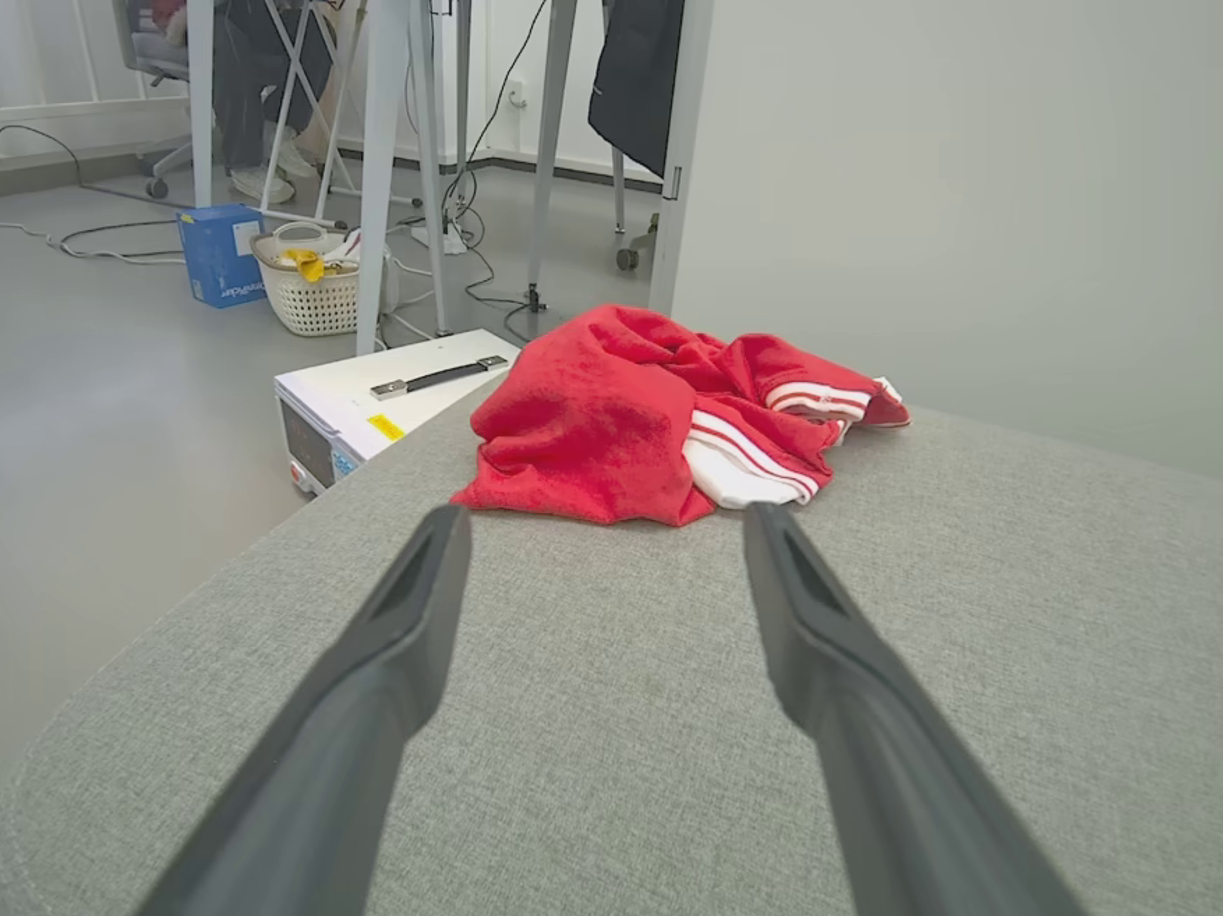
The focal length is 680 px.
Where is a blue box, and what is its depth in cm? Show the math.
Pixel: (219, 227)
Opposite edges: (217, 206), (233, 304)
Size in the image = √((233 − 217)² + (304 − 206)²) = 99 px
Actual size ≈ 19.0 cm
Distance = focal length × actual size ÷ size in the image = 680 × 19.0 ÷ 99 = 130.5 cm
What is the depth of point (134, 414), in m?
1.127
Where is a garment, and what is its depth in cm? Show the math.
Pixel: (646, 423)
Opposite edges: (486, 400), (838, 441)
Size in the image = √((838 − 486)² + (441 − 400)²) = 354 px
Actual size ≈ 17.4 cm
Distance = focal length × actual size ÷ size in the image = 680 × 17.4 ÷ 354 = 33.4 cm
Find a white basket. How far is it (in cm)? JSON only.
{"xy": [311, 304], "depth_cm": 121.2}
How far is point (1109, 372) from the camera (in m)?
0.580
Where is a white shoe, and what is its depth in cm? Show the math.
Pixel: (250, 179)
Opposite edges: (228, 176), (293, 191)
Size in the image = √((293 − 228)² + (191 − 176)²) = 67 px
Actual size ≈ 18.3 cm
Distance = focal length × actual size ÷ size in the image = 680 × 18.3 ÷ 67 = 185.7 cm
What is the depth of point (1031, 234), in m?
0.566
